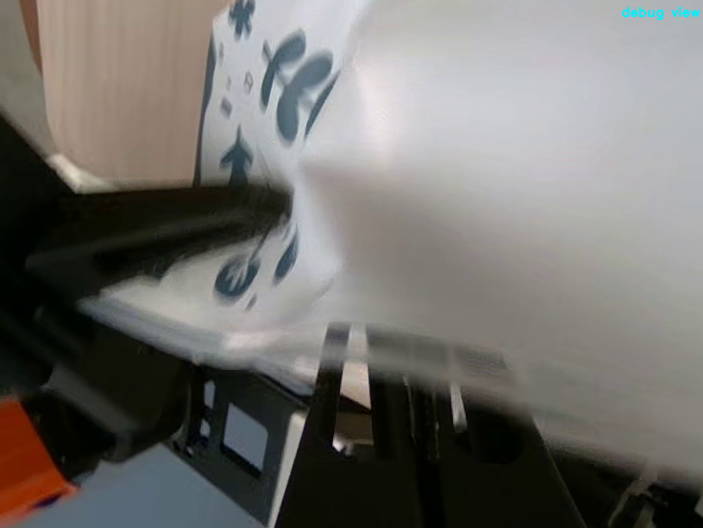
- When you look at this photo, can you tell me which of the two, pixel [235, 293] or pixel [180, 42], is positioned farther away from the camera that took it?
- Probably pixel [180, 42].
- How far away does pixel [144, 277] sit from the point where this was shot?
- Estimated at 168 millimetres.
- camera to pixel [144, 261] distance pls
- Close to 162 millimetres.
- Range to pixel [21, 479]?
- Approximately 446 millimetres.
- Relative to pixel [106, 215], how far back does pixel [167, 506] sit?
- Close to 924 millimetres.
